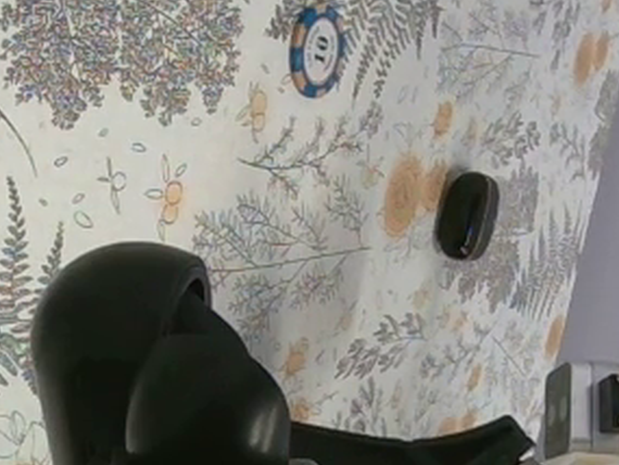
i need the depth for the surface at (376, 74)
Use a full sentence.

In camera coordinates, the surface at (376, 74) has a depth of 47.6 cm.

Tell me the distance between the camera and the surface at (400, 385). Use a full sentence.

The camera is separated from the surface at (400, 385) by 57.7 cm.

I'd like the distance from the camera to the surface at (587, 190). Use a full sentence.

The surface at (587, 190) lies at roughly 82.5 cm from the camera.

What distance is there between the surface at (203, 418) and the surface at (409, 116)? Use a full sentence.

Measured in 3D, the distance from the surface at (203, 418) to the surface at (409, 116) is 40.8 cm.

